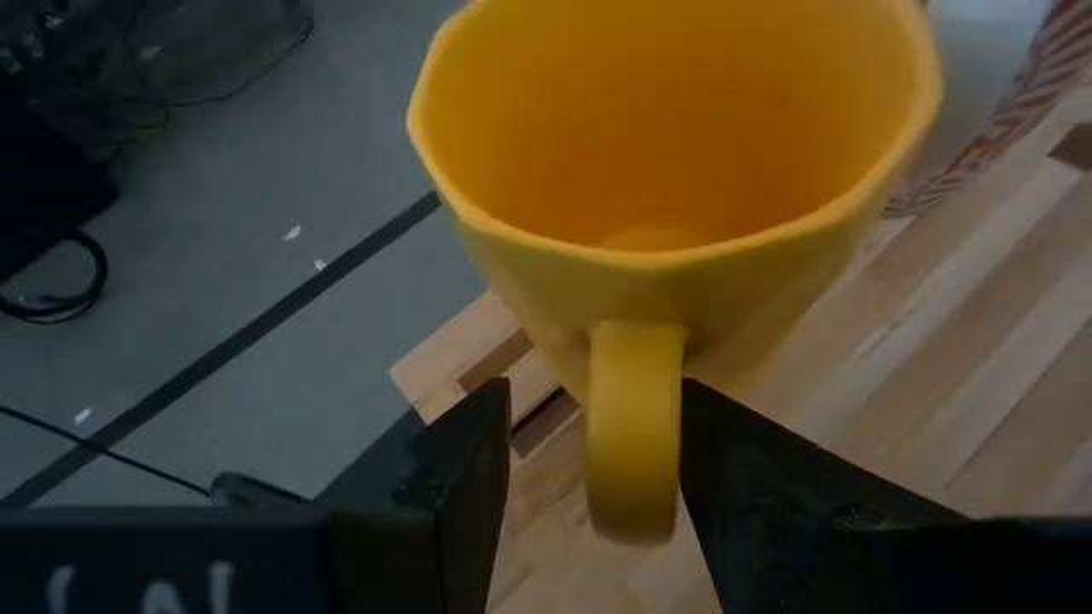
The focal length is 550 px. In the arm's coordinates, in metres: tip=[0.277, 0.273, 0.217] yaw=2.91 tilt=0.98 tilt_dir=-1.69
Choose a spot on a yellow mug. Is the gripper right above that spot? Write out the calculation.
Yellow mug: at (666, 144)
Spot straight below the gripper: (600, 407)
Gap right in the image ≈ 0.022 m
Gap up in the image ≈ 0.065 m
Image right, in the arm's axes = (cos(yaw), sin(yaw)) = (cos(2.91), sin(2.91)) = (-0.973, 0.230)
Image up, in the arm's axes = (-sin(yaw), cos(yaw)) = (-0.230, -0.973)
Move = gap right × image right + gap up × image up = 0.022 × (-0.973, 0.230) + 0.065 × (-0.230, -0.973) = (-0.036, -0.058) m
New position = tip + move = (0.277, 0.273) + (-0.036, -0.058) = (0.241, 0.215) m
Length of the move = √((-0.036)² + (-0.058)²) = 0.068 m
Lined up (within 0.02 m)? 0.068 ≥ 0.02, so no
